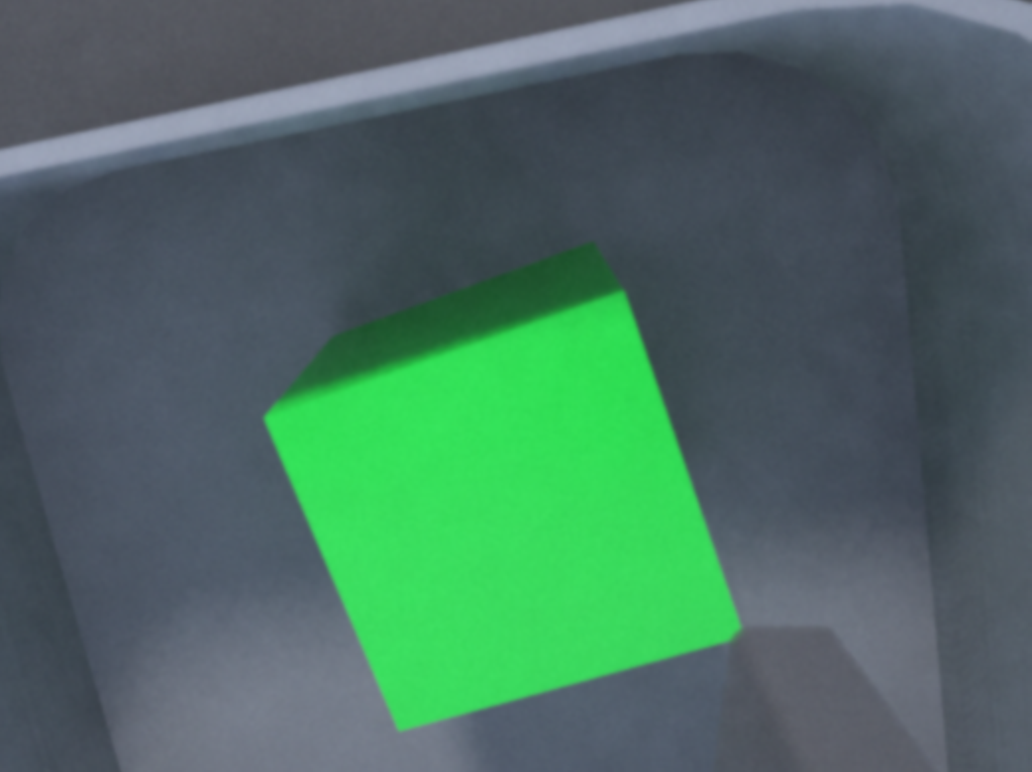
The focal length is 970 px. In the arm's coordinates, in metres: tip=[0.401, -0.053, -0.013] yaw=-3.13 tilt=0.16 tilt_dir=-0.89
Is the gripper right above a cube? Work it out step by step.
Cube: at (502, 491)
Where the gripper would land: (382, 500)
Offset right in the image ≈ 0.017 m
Offset up in the image ≈ 0.002 m
Image right, in the arm's axes = (cos(yaw), sin(yaw)) = (cos(-3.13), sin(-3.13)) = (-1.000, -0.012)
Image up, in the arm's axes = (-sin(yaw), cos(yaw)) = (0.012, -1.000)
Move = offset right × image right + offset up × image up = 0.017 × (-1.000, -0.012) + 0.002 × (0.012, -1.000) = (-0.017, -0.002) m
Target = tip + move = (0.401, -0.053) + (-0.017, -0.002) = (0.384, -0.055) m
Distance to move = √((-0.017)² + (-0.002)²) = 0.017 m
Lined up (within 0.02 m)? 0.017 < 0.02, so yes
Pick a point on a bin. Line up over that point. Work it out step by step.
Bin: at (155, 315)
Where the gripper would land: (382, 500)
Offset right in the image ≈ -0.054 m
Offset up in the image ≈ 0.015 m
Image right, in the arm's axes = (cos(yaw), sin(yaw)) = (cos(-3.13), sin(-3.13)) = (-1.000, -0.012)
Image up, in the arm's axes = (-sin(yaw), cos(yaw)) = (0.012, -1.000)
Move = offset right × image right + offset up × image up = -0.054 × (-1.000, -0.012) + 0.015 × (0.012, -1.000) = (0.054, -0.014) m
Target = tip + move = (0.401, -0.053) + (0.054, -0.014) = (0.455, -0.067) m
Distance to move = √(0.054² + (-0.014)²) = 0.056 m
Lined up before the move (within 0.02 m)? 0.056 ≥ 0.02, so no
